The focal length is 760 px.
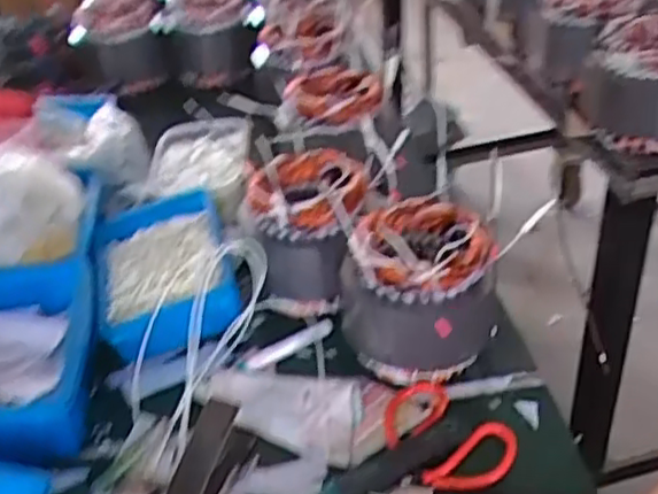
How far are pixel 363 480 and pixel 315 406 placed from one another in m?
0.097

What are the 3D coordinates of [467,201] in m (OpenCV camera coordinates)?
(0.390, -0.127, 2.127)

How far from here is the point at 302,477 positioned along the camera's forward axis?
67.6 centimetres

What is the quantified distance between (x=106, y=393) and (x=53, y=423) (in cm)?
11.0

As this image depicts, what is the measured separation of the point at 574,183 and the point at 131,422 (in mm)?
1618

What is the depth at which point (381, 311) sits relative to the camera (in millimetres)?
689

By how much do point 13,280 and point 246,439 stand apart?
11.23 inches

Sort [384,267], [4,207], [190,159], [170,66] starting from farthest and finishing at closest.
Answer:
[170,66] → [190,159] → [4,207] → [384,267]

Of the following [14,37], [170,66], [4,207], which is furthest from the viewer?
[14,37]

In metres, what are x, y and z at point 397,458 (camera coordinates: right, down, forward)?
(0.060, 0.184, 0.659)

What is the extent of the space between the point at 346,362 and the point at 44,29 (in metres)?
0.844

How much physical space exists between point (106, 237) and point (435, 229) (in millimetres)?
386

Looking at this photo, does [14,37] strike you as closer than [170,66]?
No

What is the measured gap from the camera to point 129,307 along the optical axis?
80.3 cm

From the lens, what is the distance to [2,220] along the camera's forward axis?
0.767 meters

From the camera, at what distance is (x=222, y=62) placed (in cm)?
116.0

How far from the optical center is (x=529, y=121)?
2.614 meters

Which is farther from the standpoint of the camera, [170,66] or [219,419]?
[170,66]

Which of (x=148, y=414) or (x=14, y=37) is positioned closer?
(x=148, y=414)

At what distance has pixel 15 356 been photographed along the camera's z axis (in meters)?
0.722

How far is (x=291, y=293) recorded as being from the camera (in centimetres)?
80.6

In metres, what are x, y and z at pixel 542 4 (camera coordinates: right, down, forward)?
(0.301, -0.343, 1.062)

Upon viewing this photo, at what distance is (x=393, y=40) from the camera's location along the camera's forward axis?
1182 mm
